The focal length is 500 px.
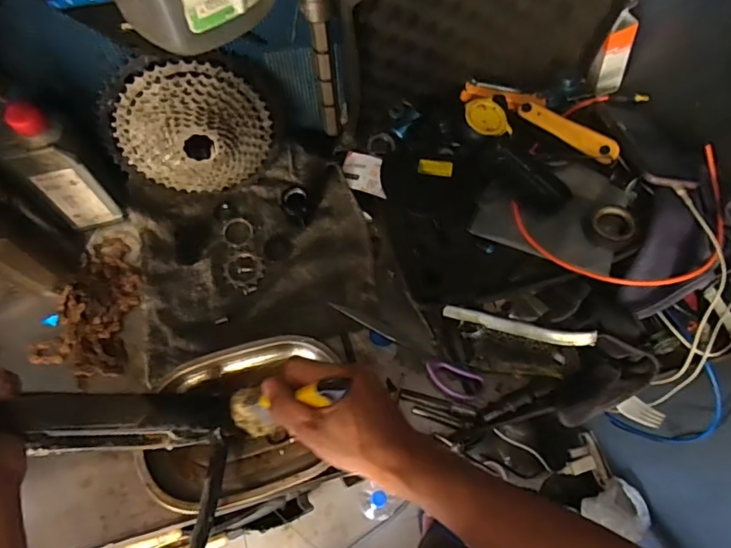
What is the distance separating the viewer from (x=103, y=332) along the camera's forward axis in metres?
0.593

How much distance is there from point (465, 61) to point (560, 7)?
4.63 inches

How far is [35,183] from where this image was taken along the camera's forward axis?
1.788 feet

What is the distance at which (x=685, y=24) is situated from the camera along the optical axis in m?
0.552

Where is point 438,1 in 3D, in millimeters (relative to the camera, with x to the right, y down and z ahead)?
(71, -265, 485)

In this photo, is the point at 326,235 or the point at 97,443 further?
the point at 326,235

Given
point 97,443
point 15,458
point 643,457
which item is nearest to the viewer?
point 15,458

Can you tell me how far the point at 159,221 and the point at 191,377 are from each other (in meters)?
0.205

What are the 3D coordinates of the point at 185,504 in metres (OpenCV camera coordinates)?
(-0.175, 0.225, 0.504)

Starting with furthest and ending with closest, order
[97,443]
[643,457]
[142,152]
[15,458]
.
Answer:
[643,457], [142,152], [97,443], [15,458]

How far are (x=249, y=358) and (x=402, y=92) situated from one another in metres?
0.369

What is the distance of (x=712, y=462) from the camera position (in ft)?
2.321

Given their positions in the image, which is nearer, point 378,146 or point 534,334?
point 534,334

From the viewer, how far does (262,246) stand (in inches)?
24.98

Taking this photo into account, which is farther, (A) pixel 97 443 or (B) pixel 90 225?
(B) pixel 90 225

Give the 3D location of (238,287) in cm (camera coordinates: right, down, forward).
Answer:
(-15.2, 1.6, 61.5)

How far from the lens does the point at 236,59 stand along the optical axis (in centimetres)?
54.4

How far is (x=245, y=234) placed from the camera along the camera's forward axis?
25.37 inches

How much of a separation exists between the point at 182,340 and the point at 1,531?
0.912ft

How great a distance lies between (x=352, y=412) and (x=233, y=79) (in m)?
0.377

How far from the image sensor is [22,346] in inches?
23.37

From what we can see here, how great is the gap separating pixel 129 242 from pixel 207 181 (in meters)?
0.123

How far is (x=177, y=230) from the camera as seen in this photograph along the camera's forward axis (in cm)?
63.7
